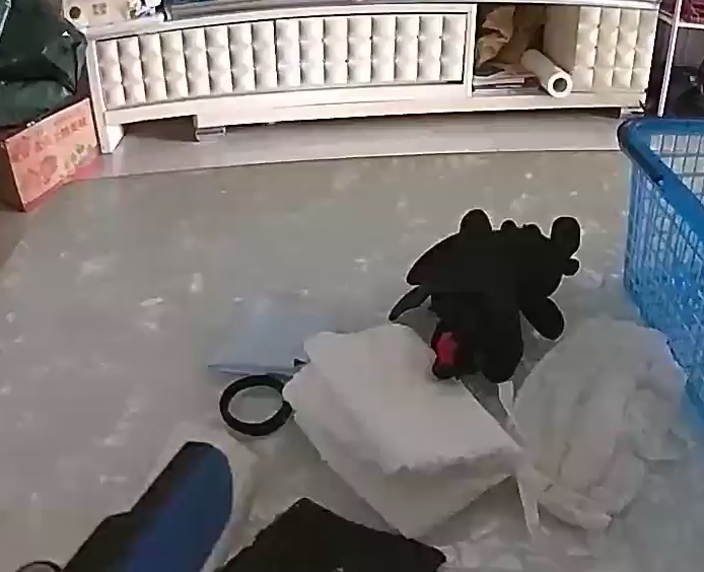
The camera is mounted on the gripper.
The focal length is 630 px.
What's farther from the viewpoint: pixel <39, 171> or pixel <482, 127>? pixel <482, 127>
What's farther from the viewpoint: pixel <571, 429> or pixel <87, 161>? pixel <87, 161>
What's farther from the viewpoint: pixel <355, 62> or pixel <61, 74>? pixel <355, 62>
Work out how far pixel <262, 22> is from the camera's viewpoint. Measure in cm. 160 cm
